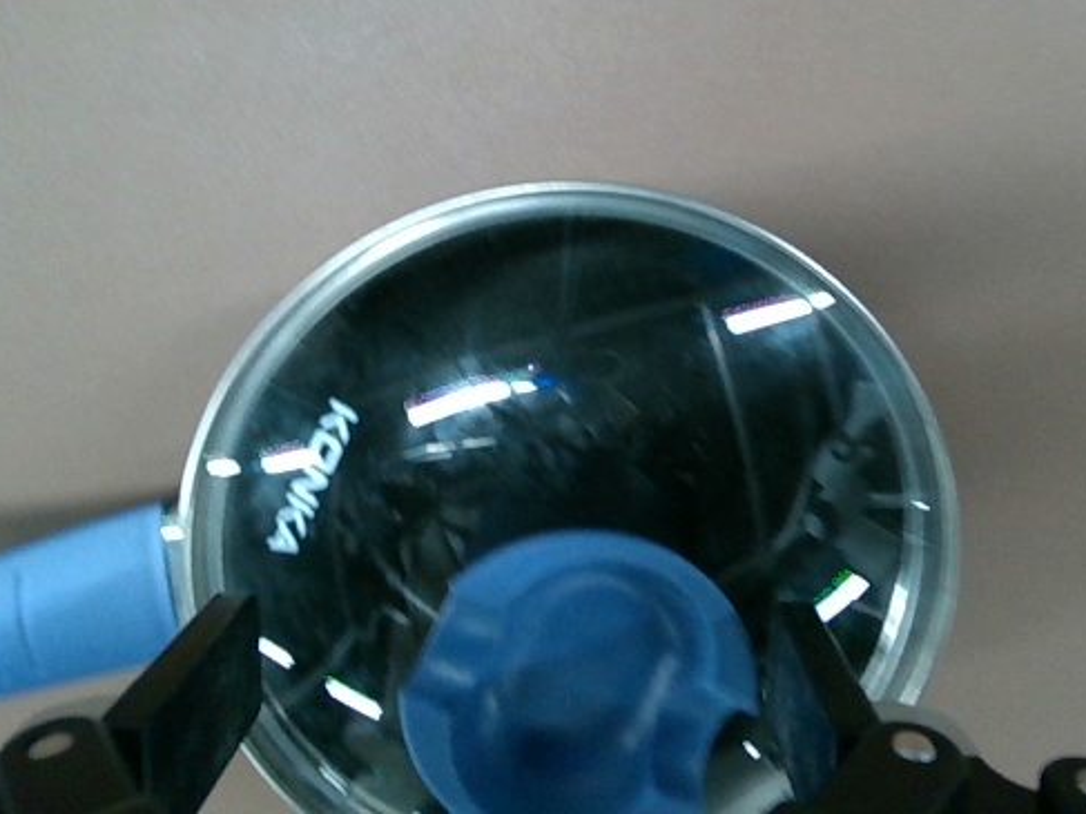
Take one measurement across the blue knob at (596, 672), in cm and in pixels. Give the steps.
Physical size ≈ 5.9 cm
Endpoints: (411, 672), (754, 672)
Size in the image = 754 - 411 = 343 px
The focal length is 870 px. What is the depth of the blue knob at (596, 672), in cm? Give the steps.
Distance = focal length × physical size / size in the image = 870 × 5.9 / 343 = 15.0 cm
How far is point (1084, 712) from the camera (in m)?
0.291
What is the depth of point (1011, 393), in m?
0.273
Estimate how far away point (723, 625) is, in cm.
14.8
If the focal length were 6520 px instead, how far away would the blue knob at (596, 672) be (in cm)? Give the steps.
Distance = focal length × physical size / size in the image = 6520 × 5.9 / 343 = 112.2 cm
